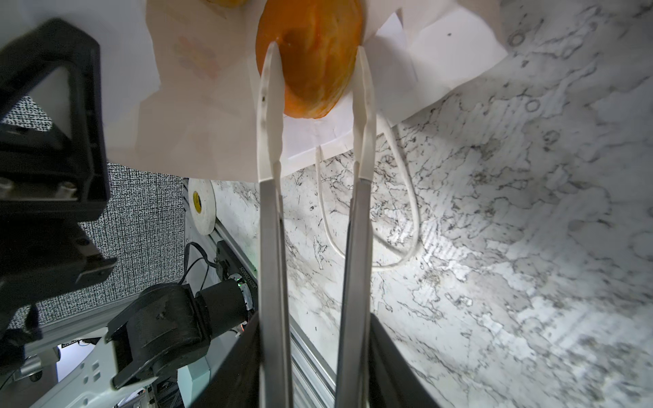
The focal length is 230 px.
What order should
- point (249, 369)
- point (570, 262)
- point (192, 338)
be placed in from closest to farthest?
point (249, 369), point (570, 262), point (192, 338)

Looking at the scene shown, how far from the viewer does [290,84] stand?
132 mm

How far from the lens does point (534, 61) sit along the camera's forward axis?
4.19 inches

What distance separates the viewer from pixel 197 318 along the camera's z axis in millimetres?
286

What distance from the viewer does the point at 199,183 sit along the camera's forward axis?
42.6cm

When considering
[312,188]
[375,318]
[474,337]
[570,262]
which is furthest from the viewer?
[312,188]

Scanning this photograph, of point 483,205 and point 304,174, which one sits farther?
point 304,174

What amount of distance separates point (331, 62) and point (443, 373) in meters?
0.201

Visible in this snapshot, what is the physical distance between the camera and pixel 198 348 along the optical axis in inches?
10.56

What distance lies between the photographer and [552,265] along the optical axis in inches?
4.36

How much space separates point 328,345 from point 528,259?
193 millimetres

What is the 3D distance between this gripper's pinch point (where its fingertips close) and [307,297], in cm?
16.7

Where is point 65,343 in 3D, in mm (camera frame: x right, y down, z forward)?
(-562, 310, 510)

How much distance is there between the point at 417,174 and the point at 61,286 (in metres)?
0.203

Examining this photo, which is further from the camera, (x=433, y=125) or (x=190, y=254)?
(x=190, y=254)

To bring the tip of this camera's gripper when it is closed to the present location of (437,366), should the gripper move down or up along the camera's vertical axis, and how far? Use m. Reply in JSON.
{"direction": "down", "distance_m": 0.060}

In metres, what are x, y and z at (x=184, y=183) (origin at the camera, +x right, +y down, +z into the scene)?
(-0.307, -0.028, 0.529)

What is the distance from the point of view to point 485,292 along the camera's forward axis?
0.433ft

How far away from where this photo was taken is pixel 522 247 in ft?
0.386

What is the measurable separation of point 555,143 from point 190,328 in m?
0.342

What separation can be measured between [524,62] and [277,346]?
6.15 inches

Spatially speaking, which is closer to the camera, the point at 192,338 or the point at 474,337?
the point at 474,337

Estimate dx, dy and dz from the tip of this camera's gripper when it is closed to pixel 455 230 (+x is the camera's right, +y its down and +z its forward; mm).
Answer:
(86, -31, 45)

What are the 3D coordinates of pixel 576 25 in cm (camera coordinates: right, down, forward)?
(11.0, -6.7, 9.6)

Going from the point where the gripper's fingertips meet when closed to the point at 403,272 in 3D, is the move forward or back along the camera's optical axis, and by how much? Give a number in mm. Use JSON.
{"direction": "forward", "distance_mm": 72}

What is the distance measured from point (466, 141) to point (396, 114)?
0.047 meters

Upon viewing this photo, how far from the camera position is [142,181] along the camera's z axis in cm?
47.7
